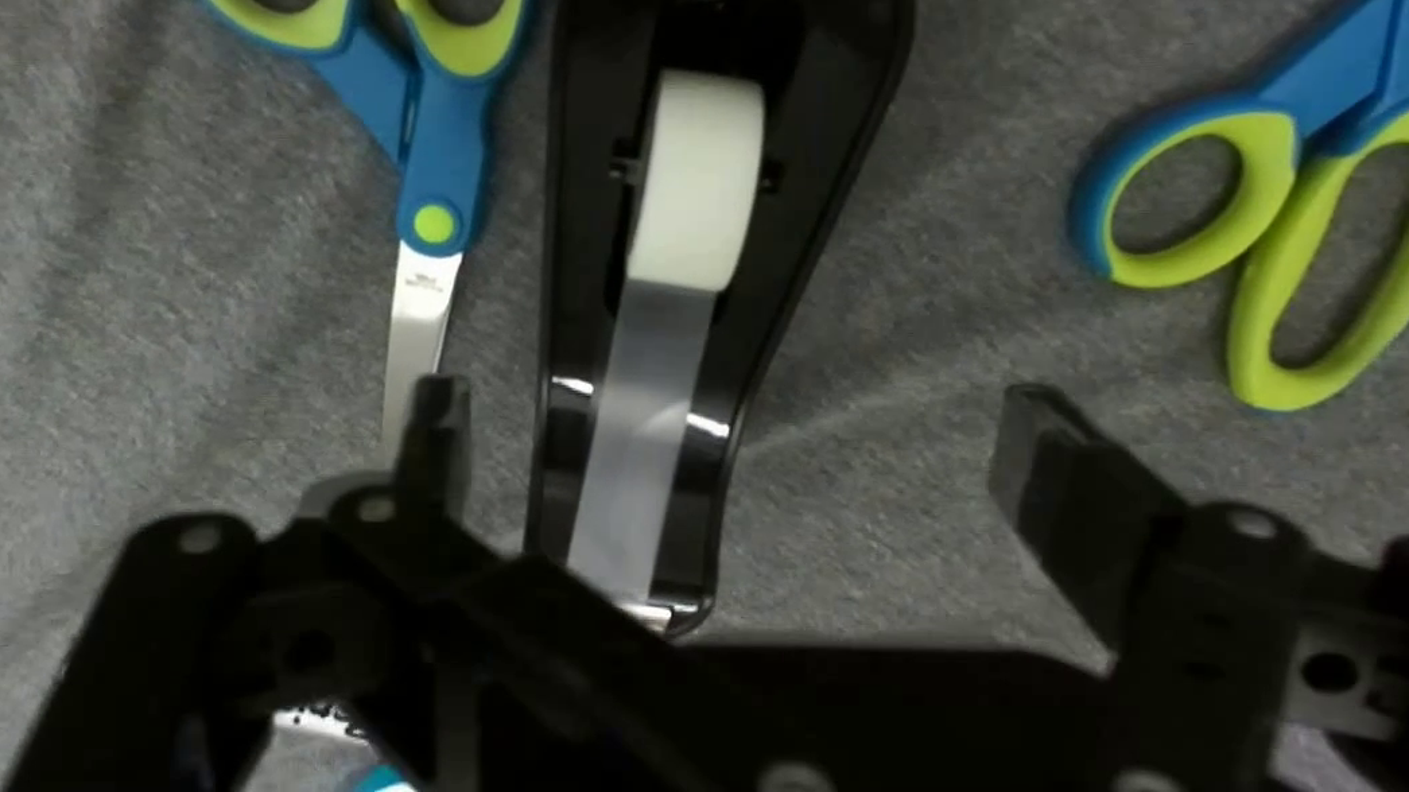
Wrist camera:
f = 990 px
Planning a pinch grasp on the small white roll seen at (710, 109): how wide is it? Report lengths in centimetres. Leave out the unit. 2.1
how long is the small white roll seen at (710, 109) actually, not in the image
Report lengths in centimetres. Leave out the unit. 4.1
